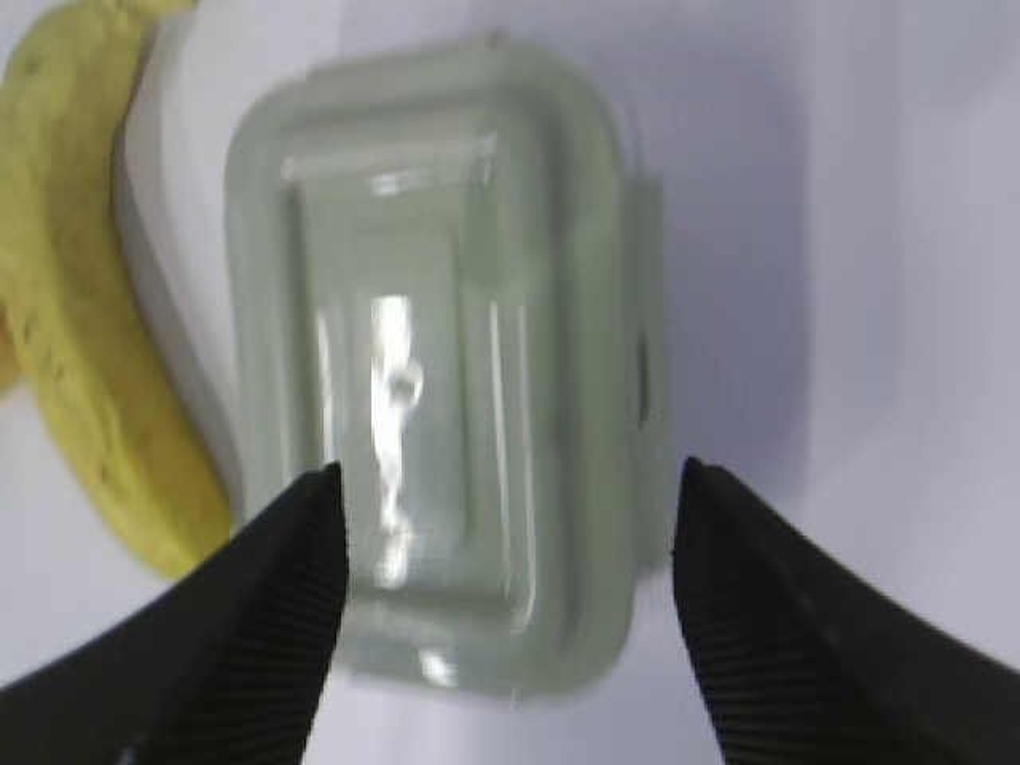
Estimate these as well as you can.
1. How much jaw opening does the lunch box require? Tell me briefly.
112mm wide.
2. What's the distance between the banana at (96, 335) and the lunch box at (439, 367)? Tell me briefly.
Estimated: 143mm.
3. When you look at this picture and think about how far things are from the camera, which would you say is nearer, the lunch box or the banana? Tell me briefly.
I'd say the lunch box.
